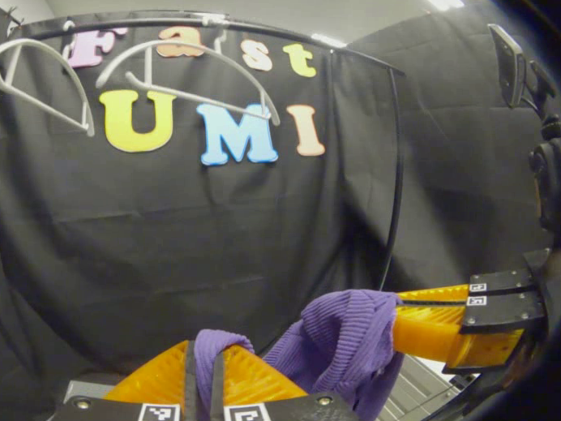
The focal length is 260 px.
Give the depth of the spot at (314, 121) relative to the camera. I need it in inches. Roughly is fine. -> Around 44 in
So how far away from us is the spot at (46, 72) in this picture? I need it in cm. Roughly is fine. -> Around 57 cm
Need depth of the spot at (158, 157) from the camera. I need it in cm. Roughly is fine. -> Around 84 cm
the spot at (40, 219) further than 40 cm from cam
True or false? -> True
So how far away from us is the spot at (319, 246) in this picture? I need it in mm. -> Around 1190 mm
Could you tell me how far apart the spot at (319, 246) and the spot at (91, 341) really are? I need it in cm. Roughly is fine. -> Around 114 cm
